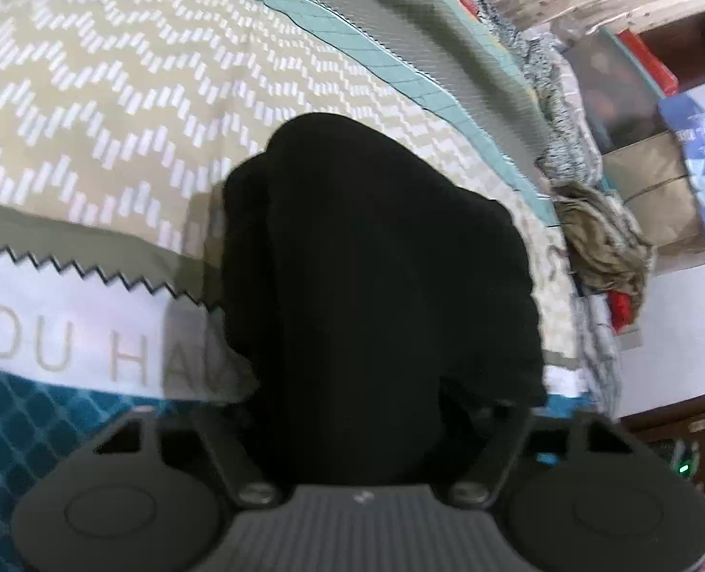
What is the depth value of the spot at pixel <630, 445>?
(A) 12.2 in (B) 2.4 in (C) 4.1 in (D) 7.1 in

B

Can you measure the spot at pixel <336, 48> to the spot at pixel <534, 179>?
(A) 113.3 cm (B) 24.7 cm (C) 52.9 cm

C

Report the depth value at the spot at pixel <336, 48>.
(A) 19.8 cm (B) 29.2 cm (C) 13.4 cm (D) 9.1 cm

B

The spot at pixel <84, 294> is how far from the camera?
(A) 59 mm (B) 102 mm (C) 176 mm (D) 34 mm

B

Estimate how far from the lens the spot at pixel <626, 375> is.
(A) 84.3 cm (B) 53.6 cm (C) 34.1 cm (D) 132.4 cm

D

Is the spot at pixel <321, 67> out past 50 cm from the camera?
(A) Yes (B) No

B

